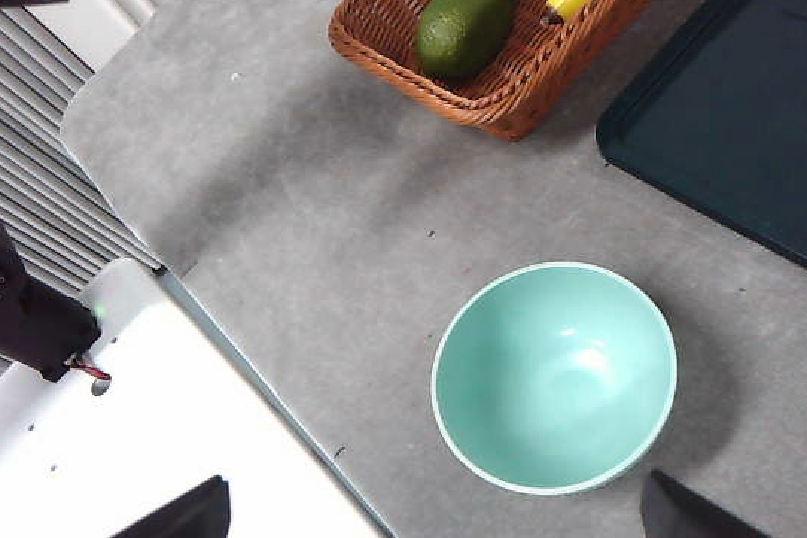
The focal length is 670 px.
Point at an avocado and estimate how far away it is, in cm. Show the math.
Position in the image: (465, 23)
Opposite edges: (419, 28), (509, 28)
Apparent span = 509 - 419 = 90 px
Actual span: about 6.4 cm
Depth = focal length * actual span / apparent span = 670 * 6.4 / 90 = 47.6 cm
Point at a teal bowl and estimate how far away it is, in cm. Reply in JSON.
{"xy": [554, 371], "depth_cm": 37.4}
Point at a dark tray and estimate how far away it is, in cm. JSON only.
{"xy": [763, 118], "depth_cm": 39.0}
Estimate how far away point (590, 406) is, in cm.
35.9
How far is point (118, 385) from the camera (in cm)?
51.7
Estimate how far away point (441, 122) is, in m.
0.493
